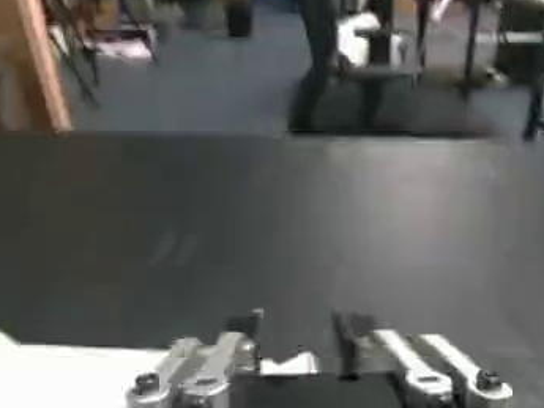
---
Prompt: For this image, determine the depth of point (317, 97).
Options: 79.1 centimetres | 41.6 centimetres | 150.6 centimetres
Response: 150.6 centimetres

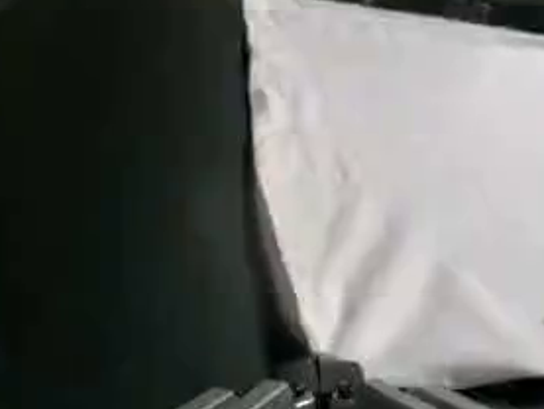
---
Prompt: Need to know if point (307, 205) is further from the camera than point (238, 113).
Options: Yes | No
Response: No

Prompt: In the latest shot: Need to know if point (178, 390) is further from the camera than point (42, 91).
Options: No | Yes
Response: No

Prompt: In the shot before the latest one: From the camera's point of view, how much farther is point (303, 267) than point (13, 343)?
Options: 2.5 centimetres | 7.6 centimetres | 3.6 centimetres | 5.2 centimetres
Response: 5.2 centimetres

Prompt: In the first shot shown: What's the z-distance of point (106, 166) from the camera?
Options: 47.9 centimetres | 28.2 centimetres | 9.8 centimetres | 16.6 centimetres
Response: 47.9 centimetres

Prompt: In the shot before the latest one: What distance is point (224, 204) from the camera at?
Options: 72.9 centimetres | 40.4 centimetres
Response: 40.4 centimetres

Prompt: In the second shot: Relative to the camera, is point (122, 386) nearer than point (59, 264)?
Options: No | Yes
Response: Yes

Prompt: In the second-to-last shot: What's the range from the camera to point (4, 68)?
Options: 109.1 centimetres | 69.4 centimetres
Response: 109.1 centimetres

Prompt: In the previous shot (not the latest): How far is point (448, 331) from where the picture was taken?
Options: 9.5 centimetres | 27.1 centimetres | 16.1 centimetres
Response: 27.1 centimetres

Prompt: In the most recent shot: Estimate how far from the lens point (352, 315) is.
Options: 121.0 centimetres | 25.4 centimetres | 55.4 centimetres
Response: 25.4 centimetres

